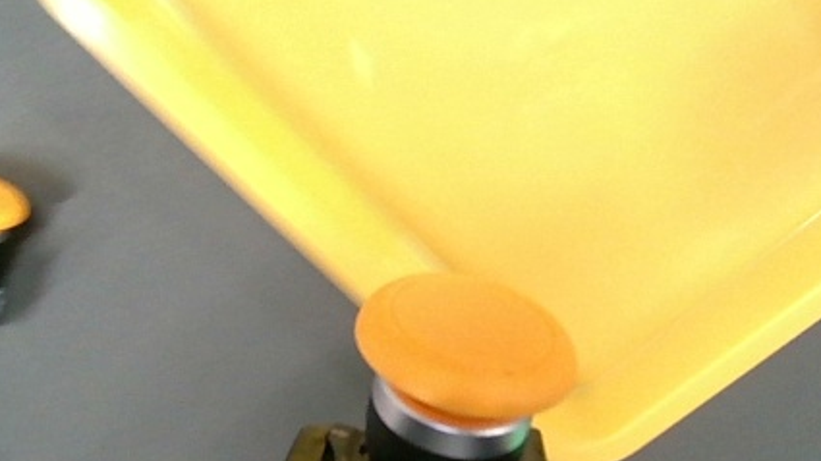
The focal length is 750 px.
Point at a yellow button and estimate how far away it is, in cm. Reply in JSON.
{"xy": [458, 344], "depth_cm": 12.7}
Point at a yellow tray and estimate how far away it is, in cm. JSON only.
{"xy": [648, 41], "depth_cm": 30.6}
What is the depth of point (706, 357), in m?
0.332
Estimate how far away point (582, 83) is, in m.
0.312
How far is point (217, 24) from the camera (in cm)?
30.1
